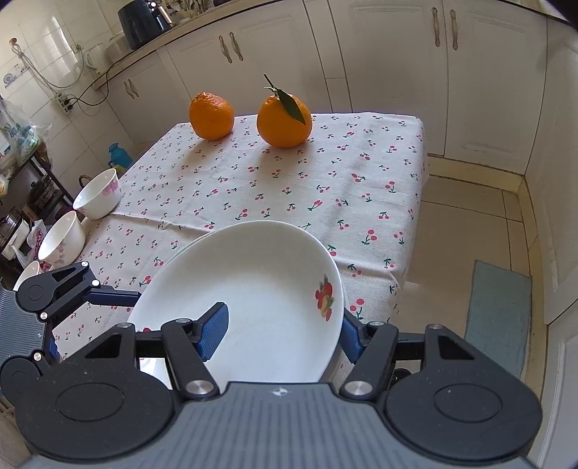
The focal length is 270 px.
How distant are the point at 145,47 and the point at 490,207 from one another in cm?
175.7

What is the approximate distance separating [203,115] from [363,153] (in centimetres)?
28.1

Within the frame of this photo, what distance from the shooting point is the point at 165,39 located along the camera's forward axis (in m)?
0.905

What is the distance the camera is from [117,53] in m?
1.149

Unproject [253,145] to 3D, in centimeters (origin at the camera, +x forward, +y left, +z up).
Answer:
(41.3, 4.2, 16.6)

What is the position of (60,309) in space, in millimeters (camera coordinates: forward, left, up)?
(168, 187, -53)

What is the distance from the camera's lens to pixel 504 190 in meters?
0.825

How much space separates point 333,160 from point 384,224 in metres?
0.129

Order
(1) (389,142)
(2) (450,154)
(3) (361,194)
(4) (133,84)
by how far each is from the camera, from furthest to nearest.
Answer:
(4) (133,84) > (2) (450,154) > (1) (389,142) > (3) (361,194)

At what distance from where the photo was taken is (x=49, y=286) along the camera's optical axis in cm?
17.5

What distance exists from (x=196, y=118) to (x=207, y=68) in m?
0.877

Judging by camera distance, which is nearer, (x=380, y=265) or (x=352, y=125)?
(x=380, y=265)

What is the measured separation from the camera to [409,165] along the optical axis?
0.291 m

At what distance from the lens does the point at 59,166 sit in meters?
1.308

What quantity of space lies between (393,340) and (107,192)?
1.569 ft

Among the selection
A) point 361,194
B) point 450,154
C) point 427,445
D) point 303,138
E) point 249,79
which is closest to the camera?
point 427,445

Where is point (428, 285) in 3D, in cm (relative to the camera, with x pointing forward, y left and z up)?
(73.6, -45.8, -11.8)

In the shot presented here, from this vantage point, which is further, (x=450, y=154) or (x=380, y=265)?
(x=450, y=154)

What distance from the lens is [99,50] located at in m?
1.135

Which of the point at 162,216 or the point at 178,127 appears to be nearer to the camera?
the point at 162,216

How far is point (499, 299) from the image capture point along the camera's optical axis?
610 mm

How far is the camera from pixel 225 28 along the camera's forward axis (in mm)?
816

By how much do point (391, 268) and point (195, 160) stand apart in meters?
0.372
